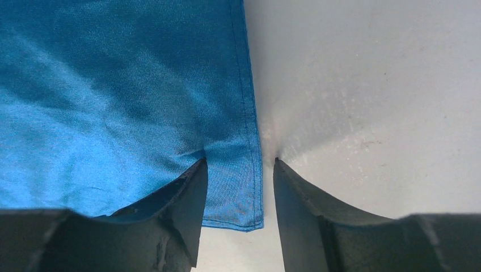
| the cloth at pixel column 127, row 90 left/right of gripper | left |
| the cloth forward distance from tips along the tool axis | 1.5 centimetres |
